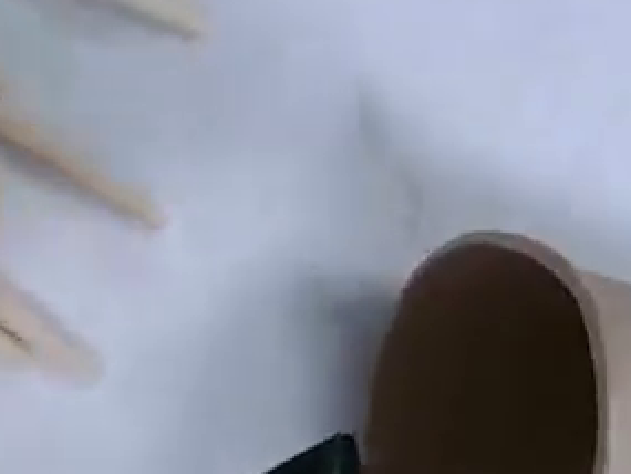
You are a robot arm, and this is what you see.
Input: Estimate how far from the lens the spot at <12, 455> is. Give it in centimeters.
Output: Close to 19 cm.
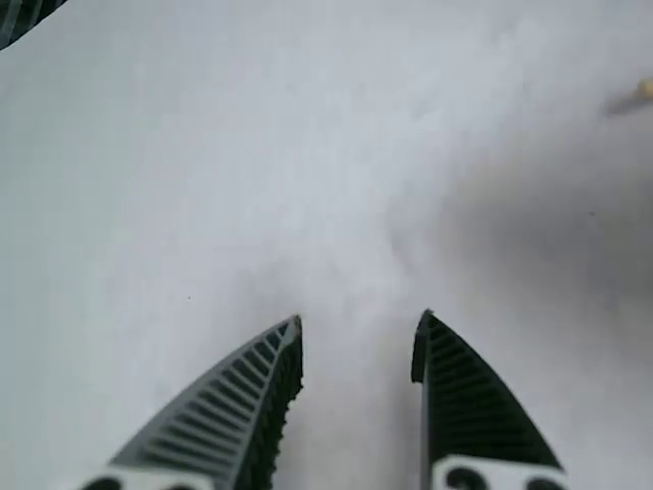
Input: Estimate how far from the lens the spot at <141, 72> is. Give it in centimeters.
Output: Close to 30 cm.
